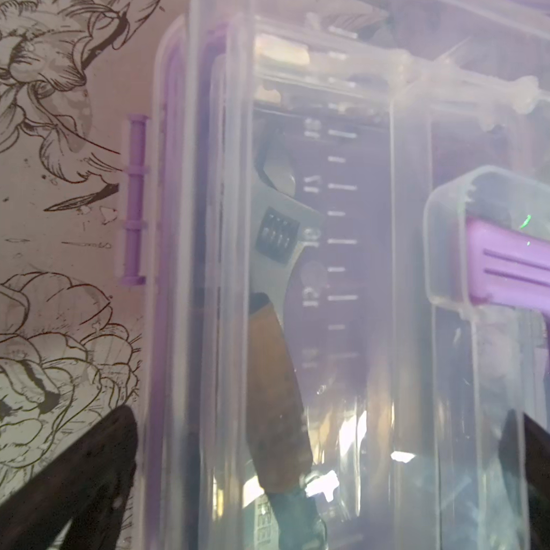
To center the lilac handle at (523, 272) on the tool axis, the gripper moves 5.1 cm right and 3.7 cm up.
The estimated depth of the lilac handle at (523, 272) from the camera is 9.1 cm.
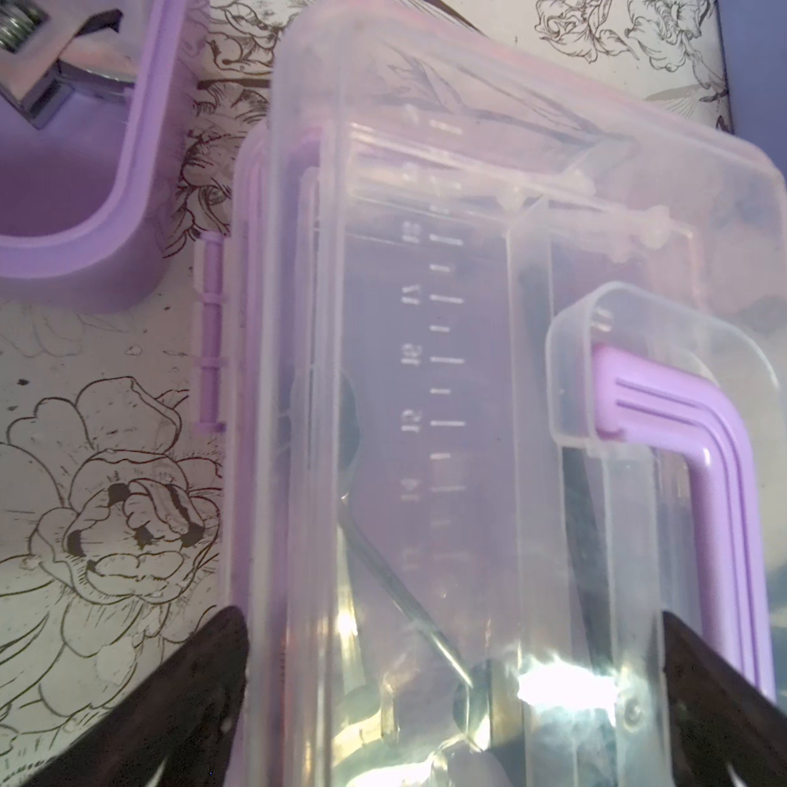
To center the lilac handle at (656, 405) on the tool axis, the gripper moves 4.7 cm right and 3.8 cm up.
The estimated depth of the lilac handle at (656, 405) from the camera is 10.2 cm.
